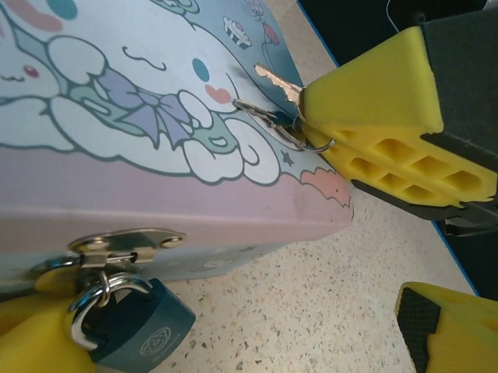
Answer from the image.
The side-to-side move that centers the gripper on the tiny padlock near column 141, row 328 is 0.030 m to the left.
Along the camera's viewing axis, the tiny padlock near column 141, row 328 is 0.081 m out.
